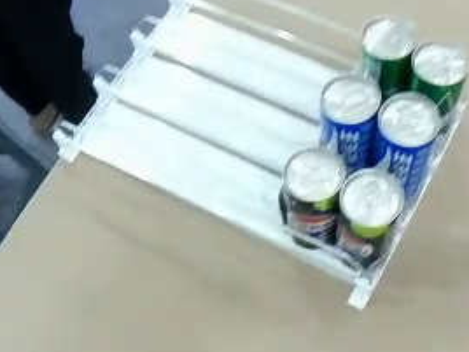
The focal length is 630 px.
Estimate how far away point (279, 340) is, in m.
0.600
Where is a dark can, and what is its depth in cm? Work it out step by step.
Location: (370, 195)
Edge pixels: (339, 201), (390, 225)
Size in pixels = √((390 - 339)² + (225 - 201)²) = 56 px
Real size ≈ 4.5 cm
Distance from the camera = focal length × real size / size in pixels = 630 × 4.5 / 56 = 50.6 cm
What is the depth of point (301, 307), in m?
0.611
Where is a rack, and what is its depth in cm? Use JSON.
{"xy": [207, 112], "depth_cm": 67.8}
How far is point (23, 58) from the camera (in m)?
1.299
